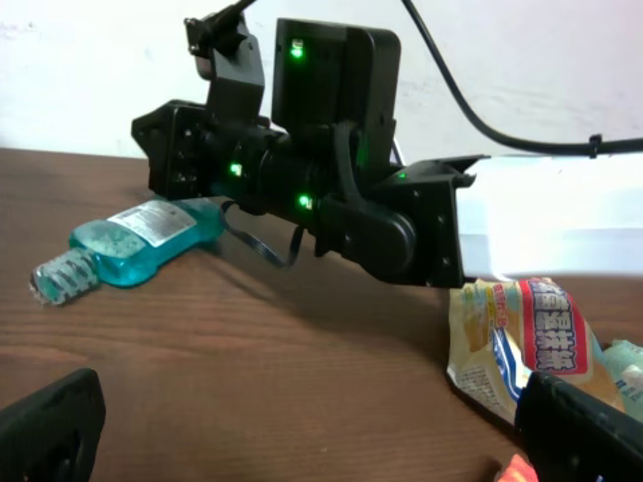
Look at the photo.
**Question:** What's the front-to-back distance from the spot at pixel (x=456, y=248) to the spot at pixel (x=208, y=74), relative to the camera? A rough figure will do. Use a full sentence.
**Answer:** Taking the spot at pixel (x=456, y=248) as the reference, the spot at pixel (x=208, y=74) is farther away by 88 mm.

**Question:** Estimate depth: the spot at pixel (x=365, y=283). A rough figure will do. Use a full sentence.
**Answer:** From the viewpoint of this photo, the spot at pixel (x=365, y=283) is 435 mm away.

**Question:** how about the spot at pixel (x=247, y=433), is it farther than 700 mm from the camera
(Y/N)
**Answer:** N

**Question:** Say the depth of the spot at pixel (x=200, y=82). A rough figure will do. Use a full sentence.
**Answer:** The depth of the spot at pixel (x=200, y=82) is 541 mm.

